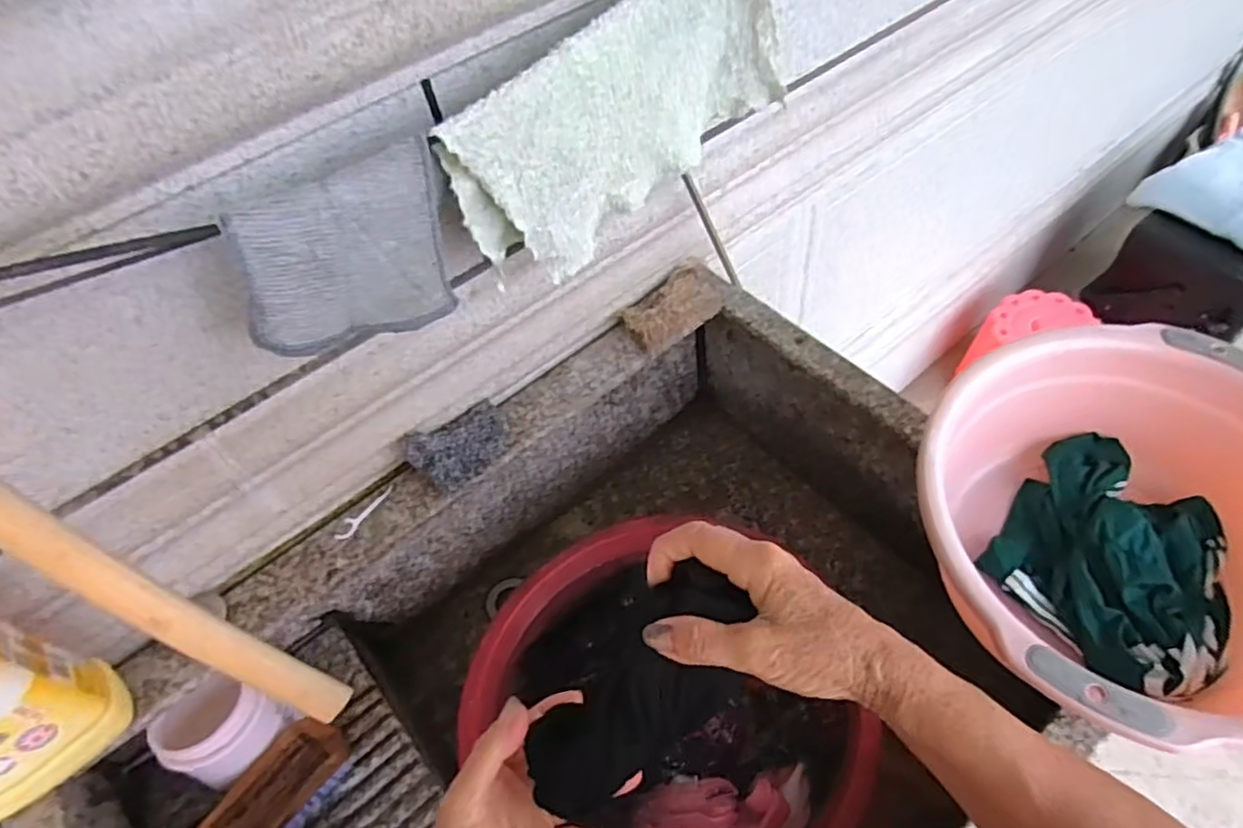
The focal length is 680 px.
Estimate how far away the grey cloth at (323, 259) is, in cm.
43.8
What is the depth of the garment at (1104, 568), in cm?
53.8
